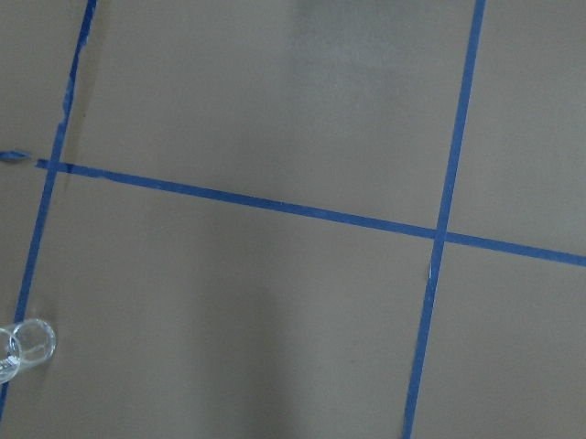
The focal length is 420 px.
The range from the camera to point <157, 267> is 43.1 cm.
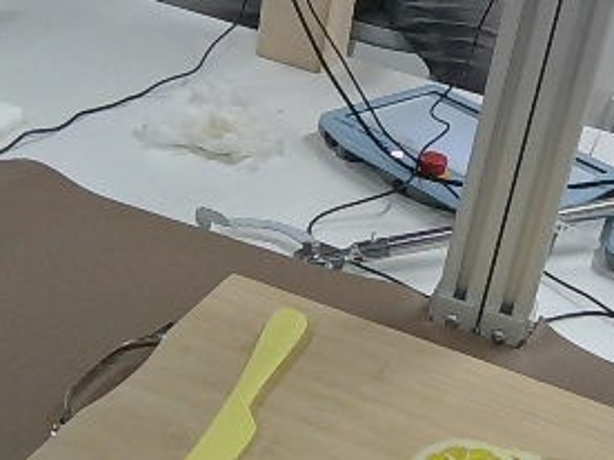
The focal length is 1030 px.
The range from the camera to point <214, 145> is 109.4 cm.
